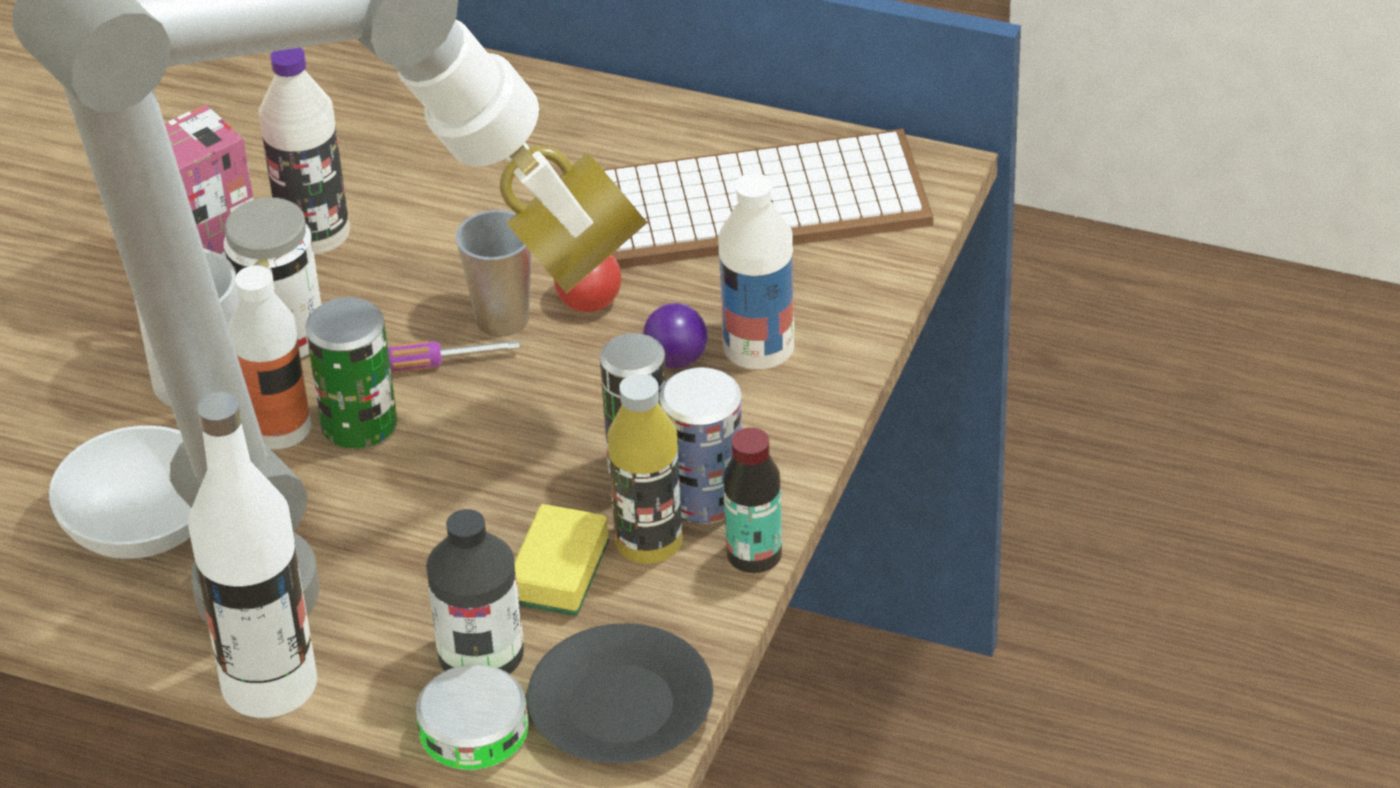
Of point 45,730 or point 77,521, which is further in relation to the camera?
point 45,730

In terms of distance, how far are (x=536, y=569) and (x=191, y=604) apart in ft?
0.936

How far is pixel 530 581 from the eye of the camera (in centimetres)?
264.4

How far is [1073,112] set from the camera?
397.3 cm

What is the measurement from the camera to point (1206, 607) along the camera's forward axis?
3596mm

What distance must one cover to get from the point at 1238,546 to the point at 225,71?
125.3 centimetres

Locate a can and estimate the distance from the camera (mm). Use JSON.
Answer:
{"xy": [351, 372], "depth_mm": 2742}

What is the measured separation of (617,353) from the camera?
8.811ft

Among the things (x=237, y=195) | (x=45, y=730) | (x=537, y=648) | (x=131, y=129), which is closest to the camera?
(x=131, y=129)

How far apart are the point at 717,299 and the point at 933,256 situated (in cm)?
20.1

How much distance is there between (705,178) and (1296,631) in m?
0.951

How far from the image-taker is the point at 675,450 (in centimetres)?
263.6

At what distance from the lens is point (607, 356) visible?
2.683 meters

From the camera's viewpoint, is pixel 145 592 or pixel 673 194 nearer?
pixel 145 592

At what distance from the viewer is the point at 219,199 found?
9.440ft

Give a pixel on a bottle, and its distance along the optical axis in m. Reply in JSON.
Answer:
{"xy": [304, 149], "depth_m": 2.915}

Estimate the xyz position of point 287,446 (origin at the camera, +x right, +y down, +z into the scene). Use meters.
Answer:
(-0.352, 0.045, 2.812)

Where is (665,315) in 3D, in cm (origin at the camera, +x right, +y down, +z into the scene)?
(-3.0, -6.8, 283.5)

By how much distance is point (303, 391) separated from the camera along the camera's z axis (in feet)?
9.171
